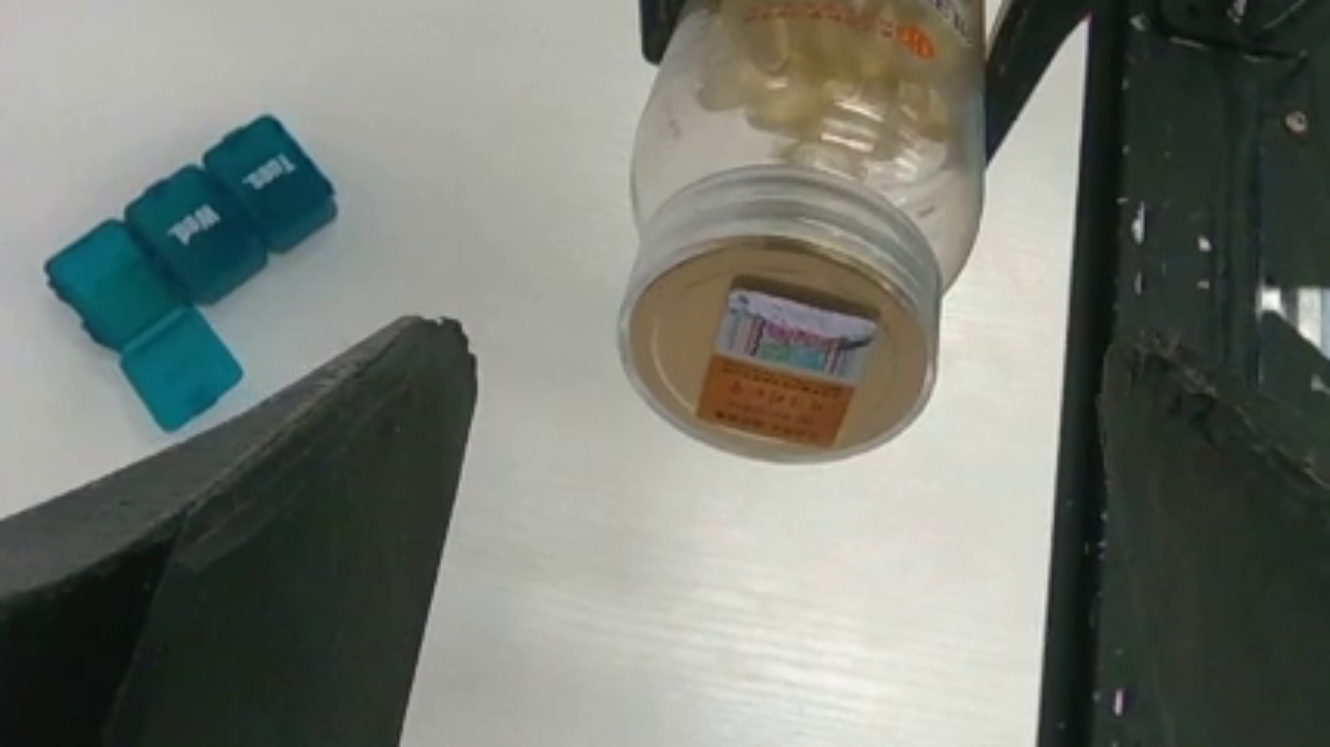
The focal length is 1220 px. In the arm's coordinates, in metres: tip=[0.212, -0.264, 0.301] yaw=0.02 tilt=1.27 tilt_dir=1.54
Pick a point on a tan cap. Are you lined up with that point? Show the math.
Tan cap: pixel (776, 348)
Spot straight below the gripper: (781, 350)
Error right in the picture ≈ -0.001 m
Error up in the picture ≈ -0.001 m
Picture right, in the arm's axes = (cos(yaw), sin(yaw)) = (cos(0.02), sin(0.02)) = (1.000, 0.020)
Picture up, in the arm's axes = (-sin(yaw), cos(yaw)) = (-0.020, 1.000)
Move = error right × picture right + error up × picture up = -0.001 × (1.000, 0.020) + (-0.001) × (-0.020, 1.000) = (-0.001, -0.001) m
Goal = tip + move = (0.212, -0.264) + (-0.001, -0.001) = (0.211, -0.265) m
Distance to move = √((-0.001)² + (-0.001)²) = 0.001 m
Lined up (within 0.02 m)? 0.001 < 0.02, so yes
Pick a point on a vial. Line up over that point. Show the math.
Vial: pixel (810, 147)
Spot straight below the gripper: (781, 350)
Error right in the picture ≈ 0.002 m
Error up in the picture ≈ 0.024 m
Picture right, in the arm's axes = (cos(yaw), sin(yaw)) = (cos(0.02), sin(0.02)) = (1.000, 0.020)
Picture up, in the arm's axes = (-sin(yaw), cos(yaw)) = (-0.020, 1.000)
Move = error right × picture right + error up × picture up = 0.002 × (1.000, 0.020) + 0.024 × (-0.020, 1.000) = (0.002, 0.024) m
Goal = tip + move = (0.212, -0.264) + (0.002, 0.024) = (0.214, -0.240) m
Distance to move = √(0.002² + 0.024²) = 0.024 m
Already lined up (within 0.02 m)? 0.024 ≥ 0.02, so no
